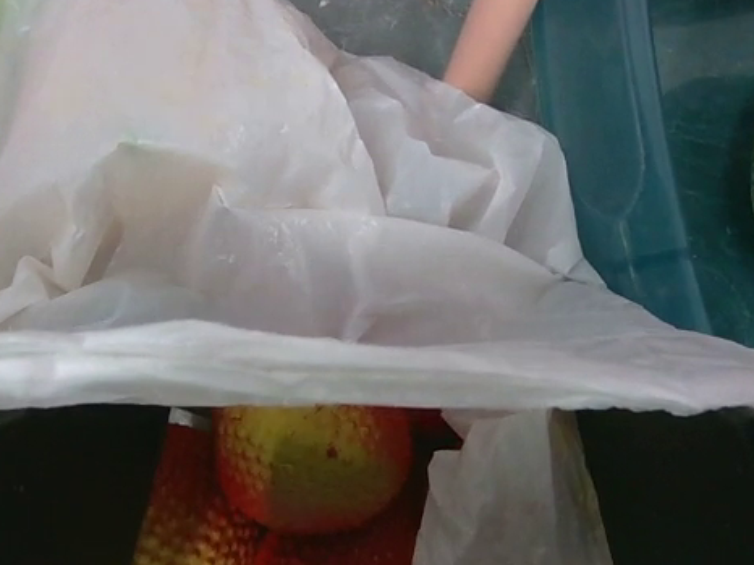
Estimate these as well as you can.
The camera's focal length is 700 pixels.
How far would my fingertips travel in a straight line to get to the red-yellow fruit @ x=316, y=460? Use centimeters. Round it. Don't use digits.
four centimetres

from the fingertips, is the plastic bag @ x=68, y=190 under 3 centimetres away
no

